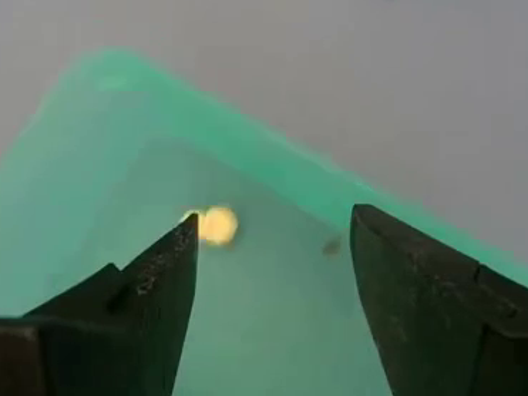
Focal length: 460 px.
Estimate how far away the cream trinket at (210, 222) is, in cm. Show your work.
Physical size: about 1.6 cm
Endpoints: (210, 207), (210, 244)
Size in pixels = 244 - 207 = 37 px
Distance = focal length * physical size / size in pixels = 460 * 1.6 / 37 = 19.9 cm
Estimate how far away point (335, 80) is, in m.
0.21
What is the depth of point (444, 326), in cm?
6.7
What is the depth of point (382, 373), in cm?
17.6
